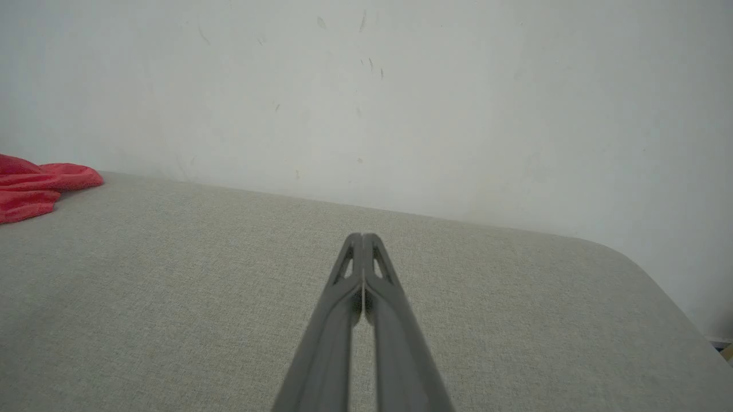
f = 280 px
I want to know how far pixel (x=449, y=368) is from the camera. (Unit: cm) 23.5 cm.
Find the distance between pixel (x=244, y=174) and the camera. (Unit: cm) 59.4 cm.
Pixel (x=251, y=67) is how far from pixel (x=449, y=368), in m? 0.512 m.
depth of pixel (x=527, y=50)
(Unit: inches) 15.8 in.
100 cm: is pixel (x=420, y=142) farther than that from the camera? No.
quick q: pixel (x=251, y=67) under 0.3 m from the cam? No.
